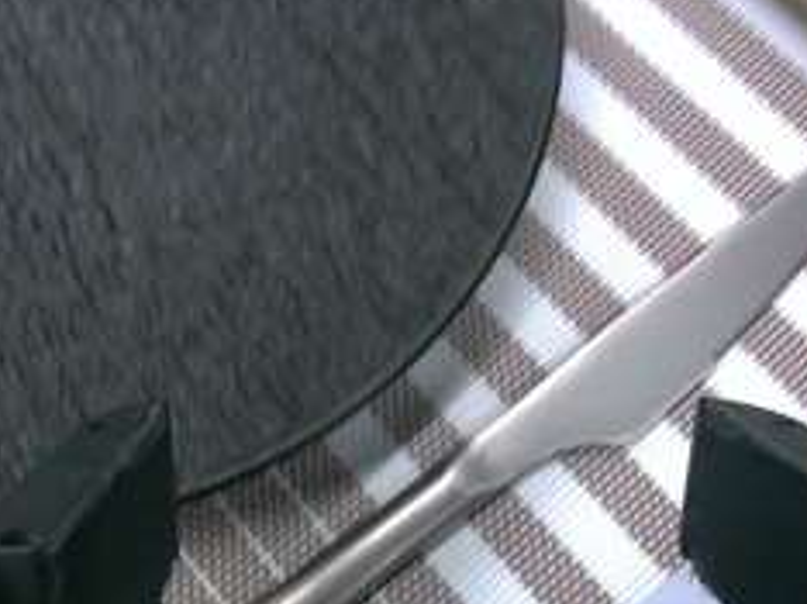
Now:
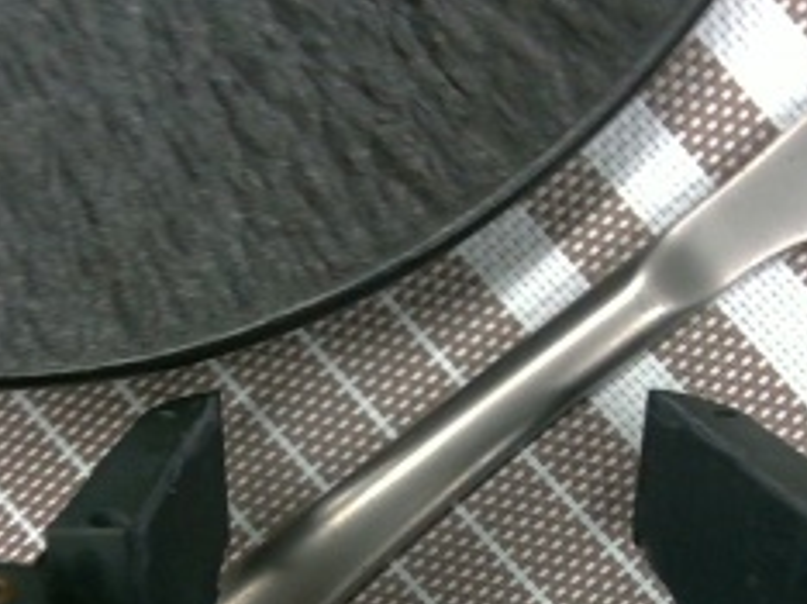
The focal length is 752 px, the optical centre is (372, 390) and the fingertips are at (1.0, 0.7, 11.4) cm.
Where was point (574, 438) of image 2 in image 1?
[414, 585]
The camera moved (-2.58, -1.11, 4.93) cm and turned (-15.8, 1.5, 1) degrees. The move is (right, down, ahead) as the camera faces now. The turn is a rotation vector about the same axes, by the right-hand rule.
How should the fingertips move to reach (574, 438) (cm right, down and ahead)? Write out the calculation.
In image 1: (414, 585)
Lens distortion: small
Corrected for the turn = (414, 585) rotated by (15.8, -1.5, -1) degrees = (395, 373)
Disparity in x = 395 - 574 = -179 px
Pixels from centre = 395 - 372 = 23 px
Depth = (focal length * move right - pixels from centre * move ahead) / disparity = (752 * (-2.58) - 23 * 4.93) / (-179) = (-1940.16 - 113.39) / (-179) = -2053.55 / (-179) = 11.5 cm
Right of the camera = (x - centre x) * depth / focal length = (574 - 372) * 11.5 / 752 = 3.1 cm
Down from the camera = (y - centre y) * depth / focal length = (438 - 390) * 11.5 / 752 = 0.7 cm
From the fingertips = (right, down, depth) - fingertips = (3.1, 0.7, 11.5) - (1.0, 0.7, 11.4) = (2.1, 0.0, 0.1) cm
Between the fingers? maybe
